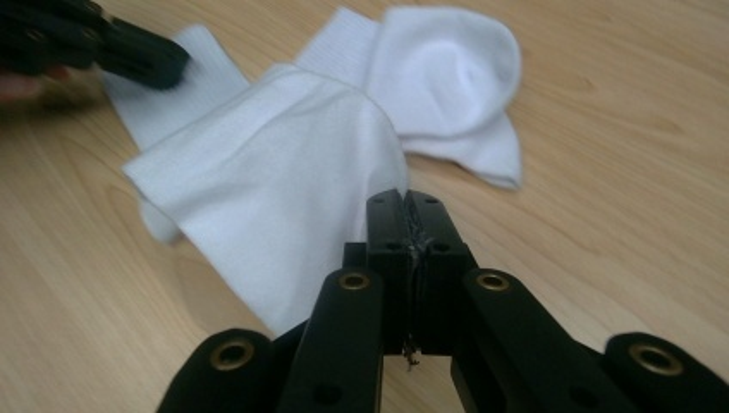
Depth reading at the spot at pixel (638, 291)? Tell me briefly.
Somewhere near 16.1 centimetres.
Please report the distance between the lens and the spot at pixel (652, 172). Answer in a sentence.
It's 18.8 centimetres away.
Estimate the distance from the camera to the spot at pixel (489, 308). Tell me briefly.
Somewhere near 6.4 centimetres.
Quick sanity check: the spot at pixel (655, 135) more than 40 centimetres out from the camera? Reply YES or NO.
NO
